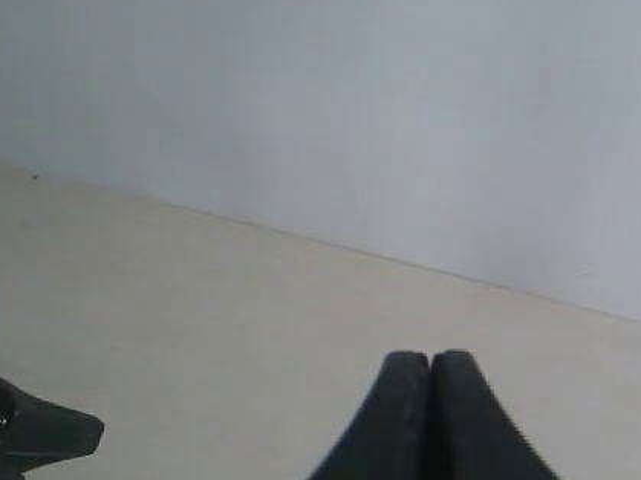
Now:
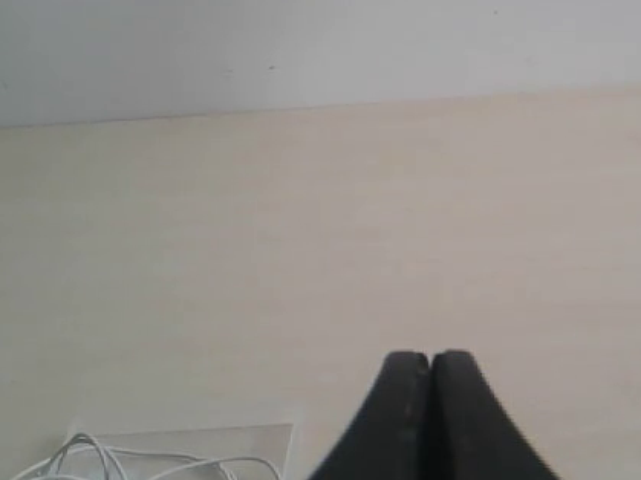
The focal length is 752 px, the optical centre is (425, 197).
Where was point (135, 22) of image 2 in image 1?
[489, 212]
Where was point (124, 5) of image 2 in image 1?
[485, 199]
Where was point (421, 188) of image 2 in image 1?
out of view
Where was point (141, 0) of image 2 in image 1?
[500, 200]
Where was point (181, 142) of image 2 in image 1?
[499, 325]
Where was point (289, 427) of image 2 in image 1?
out of view
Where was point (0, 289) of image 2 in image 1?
hidden
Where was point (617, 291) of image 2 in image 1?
out of view
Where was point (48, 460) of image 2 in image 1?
out of view
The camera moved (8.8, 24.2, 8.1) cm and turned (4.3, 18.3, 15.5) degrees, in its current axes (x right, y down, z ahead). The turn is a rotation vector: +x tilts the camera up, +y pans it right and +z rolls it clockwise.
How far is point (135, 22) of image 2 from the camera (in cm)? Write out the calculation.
Same point in image 1: (489, 212)
Lens distortion: small
With the camera's turn undone = (489, 212) rotated by (-4.3, -18.3, -15.5) degrees = (258, 284)
Parallax in y = 284 - 22 = 262 px
Pixels from centre = 284 - 197 = 87 px
Depth = (focal length * move down - pixels from centre * move ahead) / parallax = (752 * 24.2 - 87 * 8.1) / 262 = (18198.4 - 704.7) / 262 = 17493.7 / 262 = 66.8 cm
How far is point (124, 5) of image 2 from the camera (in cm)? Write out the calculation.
Same point in image 1: (485, 199)
Lens distortion: small
With the camera's turn undone = (485, 199) rotated by (-4.3, -18.3, -15.5) degrees = (250, 273)
Parallax in y = 273 - 5 = 268 px
Pixels from centre = 273 - 197 = 76 px
Depth = (focal length * move down - pixels from centre * move ahead) / parallax = (752 * 24.2 - 76 * 8.1) / 268 = (18198.4 - 615.6) / 268 = 17582.8 / 268 = 65.6 cm
